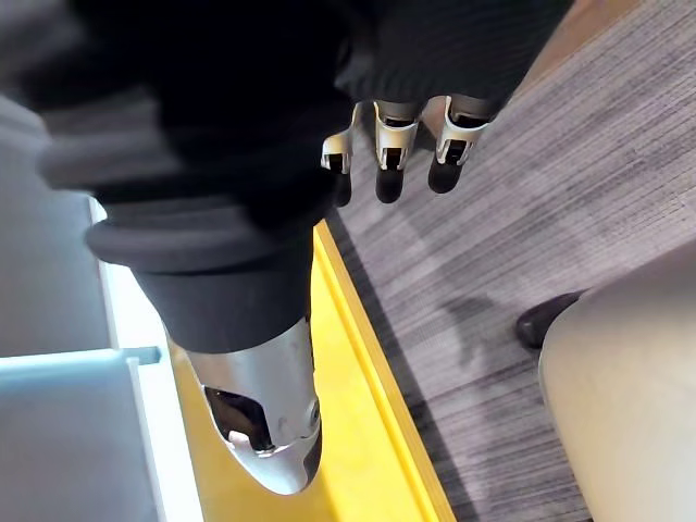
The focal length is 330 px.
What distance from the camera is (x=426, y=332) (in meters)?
0.64

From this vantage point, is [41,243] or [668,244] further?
[41,243]

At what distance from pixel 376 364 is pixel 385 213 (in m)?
0.35

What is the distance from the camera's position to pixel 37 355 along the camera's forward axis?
31.91 inches

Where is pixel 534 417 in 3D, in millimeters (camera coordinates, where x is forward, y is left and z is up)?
(528, -312, -231)

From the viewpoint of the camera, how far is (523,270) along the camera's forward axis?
1.837 ft

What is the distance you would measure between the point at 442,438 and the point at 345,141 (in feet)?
2.01

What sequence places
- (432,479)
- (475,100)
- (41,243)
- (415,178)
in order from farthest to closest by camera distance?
(41,243) → (415,178) → (432,479) → (475,100)

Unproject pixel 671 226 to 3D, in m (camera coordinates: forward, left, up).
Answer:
(0.464, -0.472, 0.066)

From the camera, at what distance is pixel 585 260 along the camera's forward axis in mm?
515

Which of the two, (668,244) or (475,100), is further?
(668,244)

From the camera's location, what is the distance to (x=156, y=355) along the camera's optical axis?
41.12 inches

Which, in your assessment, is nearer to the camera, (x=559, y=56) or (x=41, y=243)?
(x=559, y=56)

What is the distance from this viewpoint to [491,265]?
588 mm

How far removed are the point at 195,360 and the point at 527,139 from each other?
672mm

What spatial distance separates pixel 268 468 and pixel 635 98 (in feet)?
2.31

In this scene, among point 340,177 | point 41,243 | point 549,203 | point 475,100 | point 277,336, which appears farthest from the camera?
point 41,243

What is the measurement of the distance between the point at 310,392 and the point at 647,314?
0.15 metres

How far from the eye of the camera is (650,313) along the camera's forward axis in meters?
0.14

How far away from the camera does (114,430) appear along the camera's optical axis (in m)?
0.87

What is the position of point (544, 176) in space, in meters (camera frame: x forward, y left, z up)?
(0.557, -0.345, 0.162)

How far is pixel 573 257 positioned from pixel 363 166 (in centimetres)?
44.7

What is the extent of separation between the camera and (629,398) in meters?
0.14
